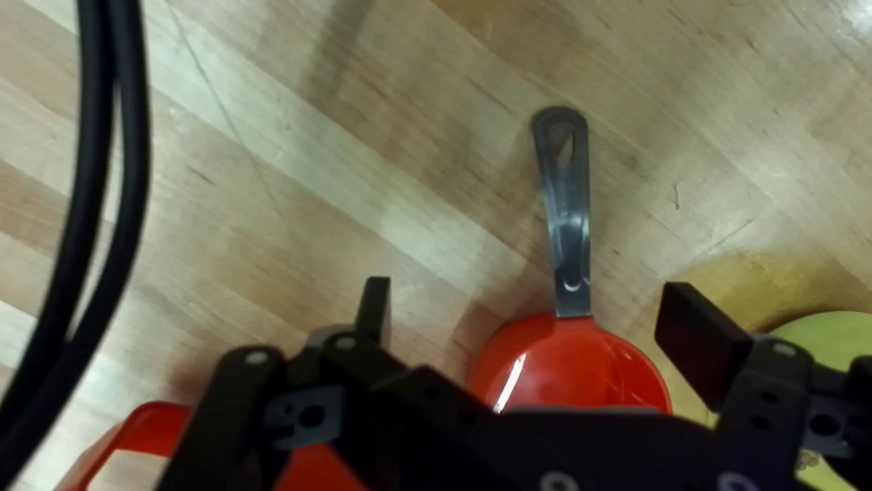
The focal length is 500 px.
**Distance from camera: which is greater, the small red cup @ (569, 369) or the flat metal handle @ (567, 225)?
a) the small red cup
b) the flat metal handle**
a

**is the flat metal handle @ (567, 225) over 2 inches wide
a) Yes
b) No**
b

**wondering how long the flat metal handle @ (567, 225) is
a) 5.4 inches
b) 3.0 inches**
b

